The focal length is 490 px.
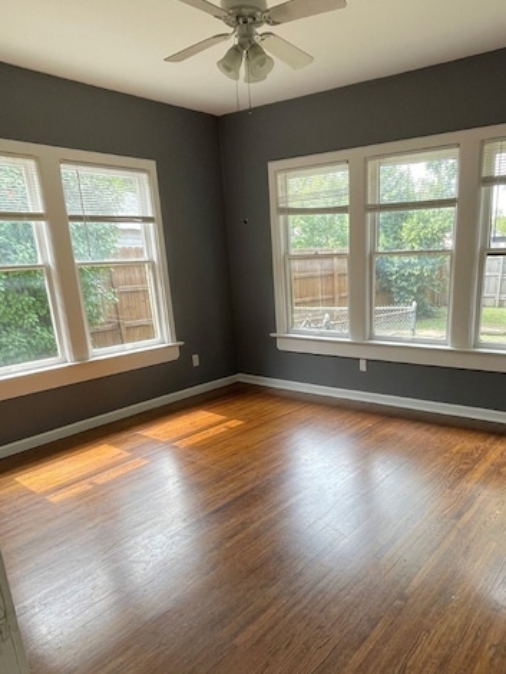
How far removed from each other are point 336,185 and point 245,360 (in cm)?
214

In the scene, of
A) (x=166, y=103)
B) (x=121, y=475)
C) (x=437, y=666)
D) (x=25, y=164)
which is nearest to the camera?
(x=437, y=666)

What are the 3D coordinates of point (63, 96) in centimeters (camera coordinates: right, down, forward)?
(-141, -179, 433)

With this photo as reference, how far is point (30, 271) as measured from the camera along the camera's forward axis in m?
4.15

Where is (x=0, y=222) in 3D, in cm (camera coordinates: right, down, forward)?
(-179, -77, 400)

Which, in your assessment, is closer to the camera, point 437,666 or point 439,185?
point 437,666

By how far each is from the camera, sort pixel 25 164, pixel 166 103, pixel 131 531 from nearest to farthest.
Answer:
pixel 131 531 → pixel 25 164 → pixel 166 103

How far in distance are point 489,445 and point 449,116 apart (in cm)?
255

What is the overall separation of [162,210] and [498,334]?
10.8 ft

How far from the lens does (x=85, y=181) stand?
4497 mm

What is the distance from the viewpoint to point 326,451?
11.8ft

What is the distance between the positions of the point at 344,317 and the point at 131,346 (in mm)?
2077

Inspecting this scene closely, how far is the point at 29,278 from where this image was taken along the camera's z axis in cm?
415

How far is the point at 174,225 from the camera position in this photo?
16.8 feet

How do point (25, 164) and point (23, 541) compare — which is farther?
point (25, 164)

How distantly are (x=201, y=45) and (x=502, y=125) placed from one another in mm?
2196

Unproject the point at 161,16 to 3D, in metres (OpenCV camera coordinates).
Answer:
(-0.49, -1.80, 3.24)

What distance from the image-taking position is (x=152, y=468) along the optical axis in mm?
3532

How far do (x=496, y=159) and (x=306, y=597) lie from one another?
340cm

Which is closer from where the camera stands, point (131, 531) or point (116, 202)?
point (131, 531)

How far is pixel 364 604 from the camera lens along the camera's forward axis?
6.18 ft

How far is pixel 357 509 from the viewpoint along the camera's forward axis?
2.67m

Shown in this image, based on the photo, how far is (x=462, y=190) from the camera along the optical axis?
151 inches
